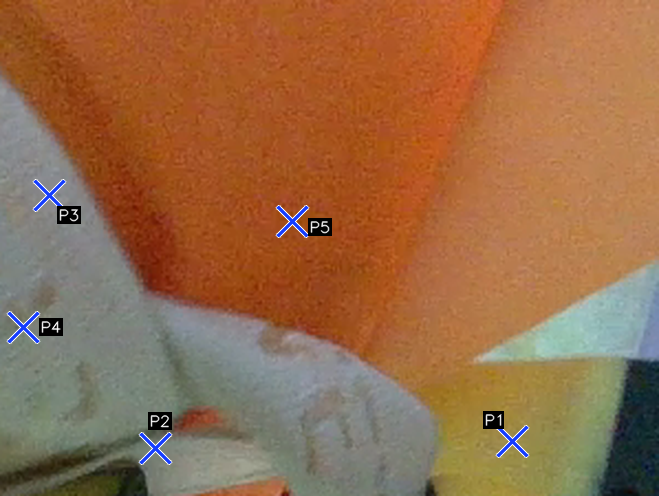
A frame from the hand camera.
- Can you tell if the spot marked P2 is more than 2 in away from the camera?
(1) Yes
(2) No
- (1)
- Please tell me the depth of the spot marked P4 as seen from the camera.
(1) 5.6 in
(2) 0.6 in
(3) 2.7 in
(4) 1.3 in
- (3)
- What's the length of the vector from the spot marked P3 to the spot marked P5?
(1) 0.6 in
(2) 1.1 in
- (2)
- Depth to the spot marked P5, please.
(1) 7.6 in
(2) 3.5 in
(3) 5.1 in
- (2)
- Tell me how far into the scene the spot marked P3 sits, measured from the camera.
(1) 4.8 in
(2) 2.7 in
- (2)
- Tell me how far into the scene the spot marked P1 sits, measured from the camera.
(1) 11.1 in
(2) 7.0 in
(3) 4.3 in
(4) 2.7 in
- (3)
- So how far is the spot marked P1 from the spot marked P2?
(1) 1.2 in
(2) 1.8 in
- (2)
